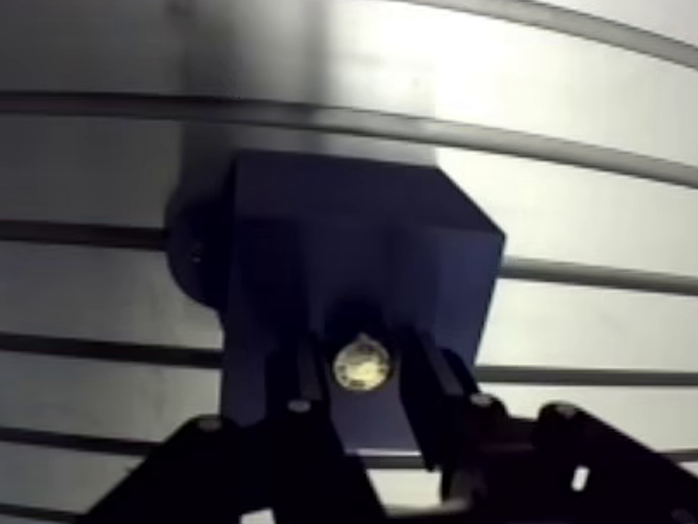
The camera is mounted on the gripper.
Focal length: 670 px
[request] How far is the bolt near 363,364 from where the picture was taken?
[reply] 178 millimetres
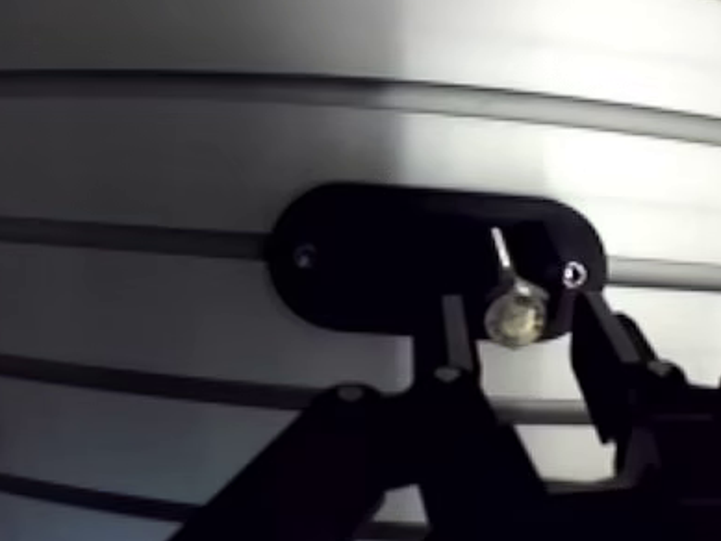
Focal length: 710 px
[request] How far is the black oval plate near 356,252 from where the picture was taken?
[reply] 211 millimetres
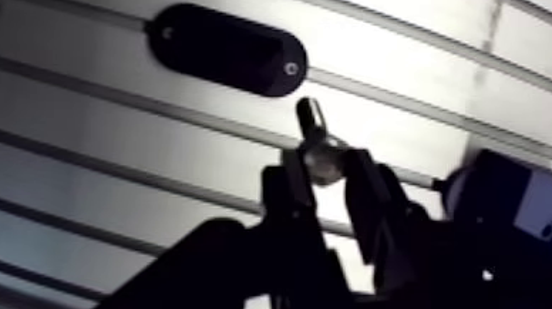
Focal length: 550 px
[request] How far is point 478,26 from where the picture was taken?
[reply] 372 millimetres
